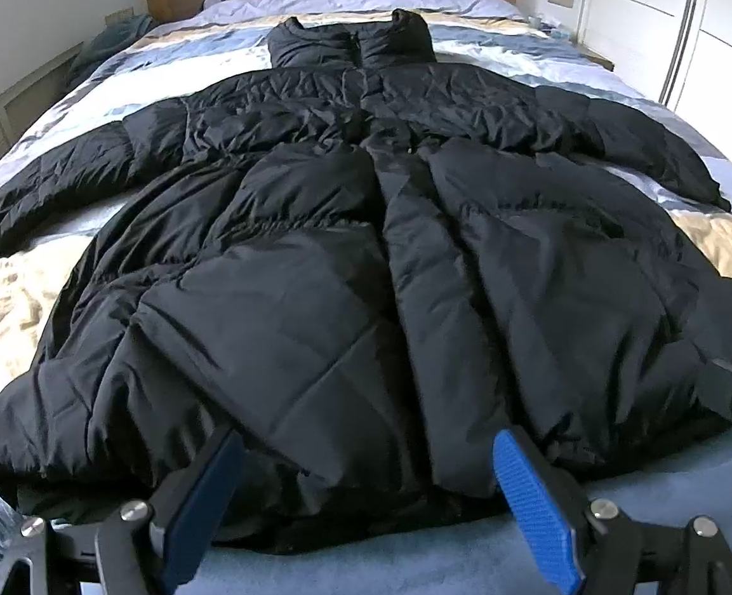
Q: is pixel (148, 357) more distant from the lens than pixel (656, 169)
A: no
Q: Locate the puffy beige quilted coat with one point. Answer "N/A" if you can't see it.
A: N/A
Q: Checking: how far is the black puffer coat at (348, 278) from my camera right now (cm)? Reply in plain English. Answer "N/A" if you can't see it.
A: Roughly 18.9 cm from the viewpoint.
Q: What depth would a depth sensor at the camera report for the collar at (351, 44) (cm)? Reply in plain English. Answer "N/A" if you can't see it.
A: 57.7 cm from the camera.
